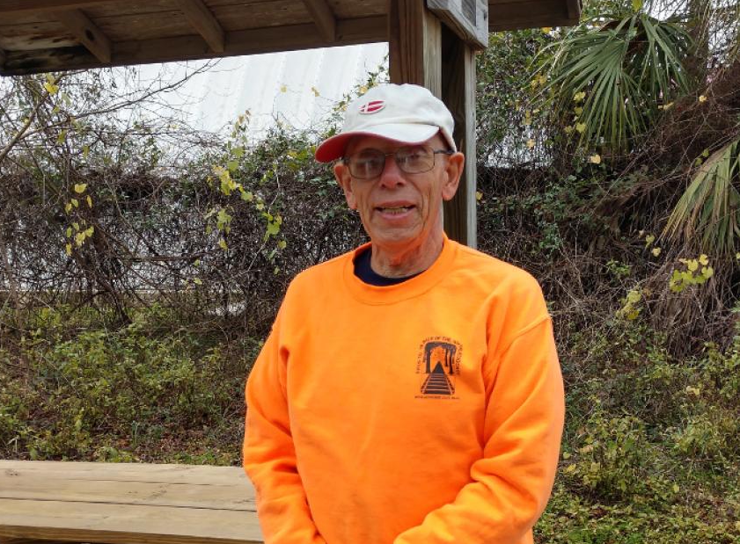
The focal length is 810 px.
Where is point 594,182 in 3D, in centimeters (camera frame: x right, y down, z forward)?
(194, -78, 694)

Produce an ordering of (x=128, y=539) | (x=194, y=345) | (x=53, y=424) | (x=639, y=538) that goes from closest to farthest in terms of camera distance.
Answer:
(x=128, y=539) → (x=639, y=538) → (x=53, y=424) → (x=194, y=345)

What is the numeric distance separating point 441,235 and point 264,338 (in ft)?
18.9

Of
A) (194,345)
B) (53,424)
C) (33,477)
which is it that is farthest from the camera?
(194,345)

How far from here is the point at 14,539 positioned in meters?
2.97

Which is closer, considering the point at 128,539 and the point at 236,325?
the point at 128,539

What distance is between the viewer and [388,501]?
62.5 inches

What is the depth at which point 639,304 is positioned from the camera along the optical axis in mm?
6287

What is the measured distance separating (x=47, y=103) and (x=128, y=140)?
42.4 inches

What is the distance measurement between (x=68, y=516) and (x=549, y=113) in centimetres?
552

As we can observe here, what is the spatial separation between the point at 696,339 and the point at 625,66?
8.07 feet

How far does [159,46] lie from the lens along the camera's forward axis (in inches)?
139

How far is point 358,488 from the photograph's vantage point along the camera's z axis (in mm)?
1606

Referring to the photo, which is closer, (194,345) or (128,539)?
(128,539)

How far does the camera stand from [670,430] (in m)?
5.15

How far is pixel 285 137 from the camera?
752 cm

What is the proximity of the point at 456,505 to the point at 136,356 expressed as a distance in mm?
5945

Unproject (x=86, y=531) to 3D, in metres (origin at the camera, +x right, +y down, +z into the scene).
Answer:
(-0.97, 0.89, 2.78)

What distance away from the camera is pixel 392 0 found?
2.24m

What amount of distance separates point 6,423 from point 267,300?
2.39 m

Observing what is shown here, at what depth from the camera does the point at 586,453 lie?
4.90 metres

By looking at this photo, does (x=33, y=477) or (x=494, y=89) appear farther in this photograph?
(x=494, y=89)

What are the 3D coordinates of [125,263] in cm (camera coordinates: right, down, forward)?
(-230, -8, 762)
